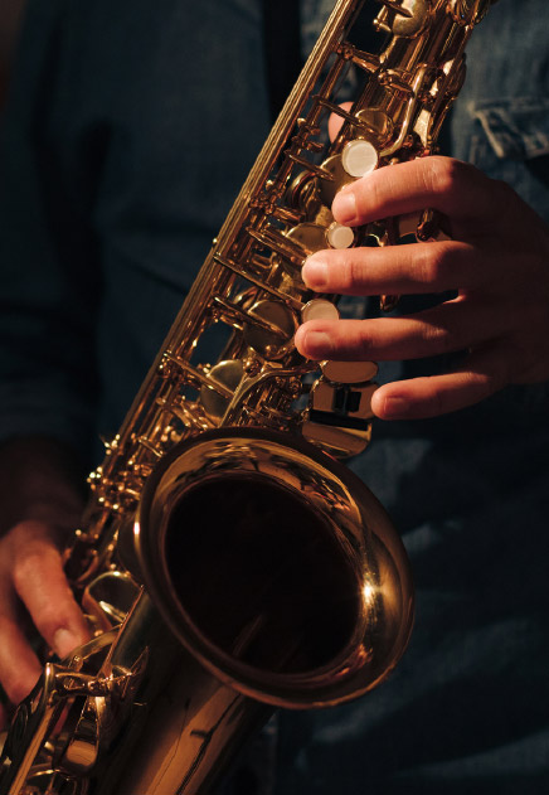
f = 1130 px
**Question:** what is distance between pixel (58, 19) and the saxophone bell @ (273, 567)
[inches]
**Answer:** 13.7

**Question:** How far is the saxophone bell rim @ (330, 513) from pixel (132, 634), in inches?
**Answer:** 3.5

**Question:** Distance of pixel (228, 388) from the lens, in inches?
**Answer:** 18.7

